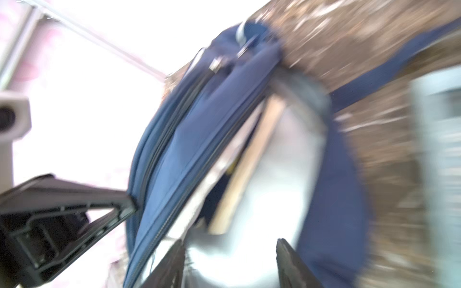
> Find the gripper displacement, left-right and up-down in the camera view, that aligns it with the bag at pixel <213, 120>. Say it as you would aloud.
Left one centimetre; up five centimetres.
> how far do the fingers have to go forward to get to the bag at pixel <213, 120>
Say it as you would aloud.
Six centimetres.
